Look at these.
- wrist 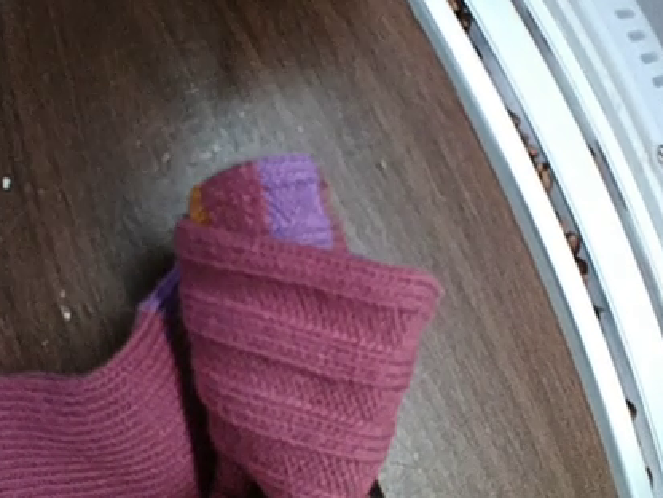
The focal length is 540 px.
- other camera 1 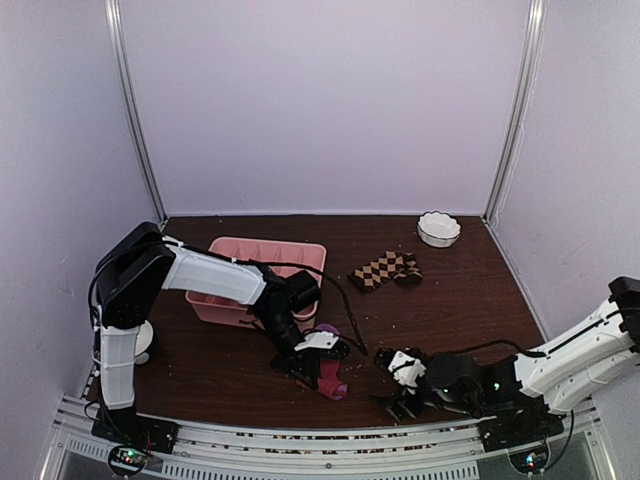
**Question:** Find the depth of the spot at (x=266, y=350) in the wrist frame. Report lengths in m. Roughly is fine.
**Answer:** 0.08

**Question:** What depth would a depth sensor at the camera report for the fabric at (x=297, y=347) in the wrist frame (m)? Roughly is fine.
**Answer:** 0.08

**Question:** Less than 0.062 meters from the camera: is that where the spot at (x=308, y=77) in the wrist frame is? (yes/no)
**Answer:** No

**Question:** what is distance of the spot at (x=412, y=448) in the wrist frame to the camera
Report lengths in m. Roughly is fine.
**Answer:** 0.12

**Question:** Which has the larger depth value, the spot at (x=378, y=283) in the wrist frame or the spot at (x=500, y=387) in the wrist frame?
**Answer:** spot at (x=500, y=387) in the wrist frame

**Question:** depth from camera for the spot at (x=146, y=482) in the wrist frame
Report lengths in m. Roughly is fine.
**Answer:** 0.09

